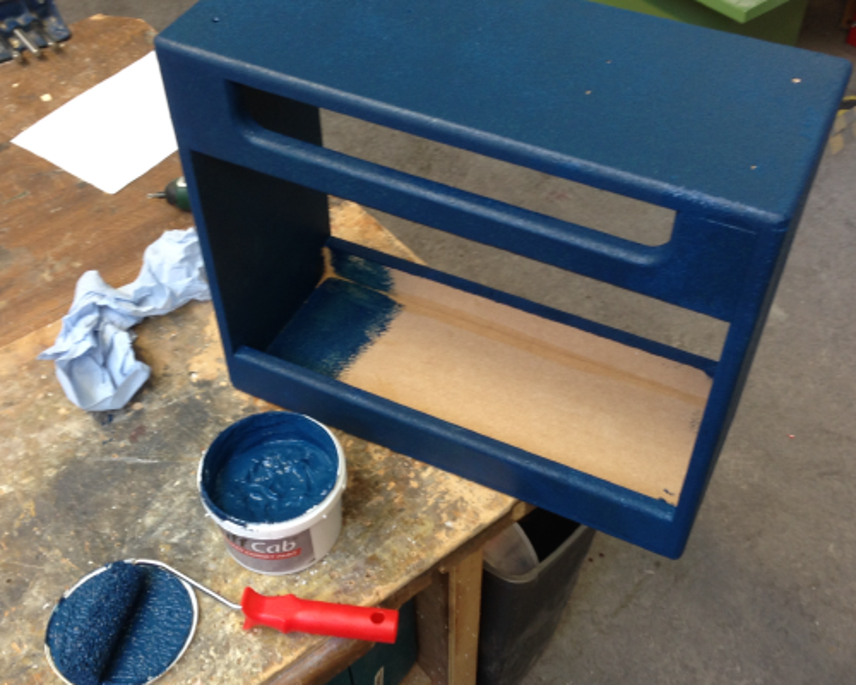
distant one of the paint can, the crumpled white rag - The crumpled white rag.
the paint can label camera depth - 117 centimetres.
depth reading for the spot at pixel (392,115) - 104 centimetres.
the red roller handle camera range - 115 centimetres.
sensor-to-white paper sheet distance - 168 centimetres.
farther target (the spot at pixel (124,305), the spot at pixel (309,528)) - The spot at pixel (124,305).
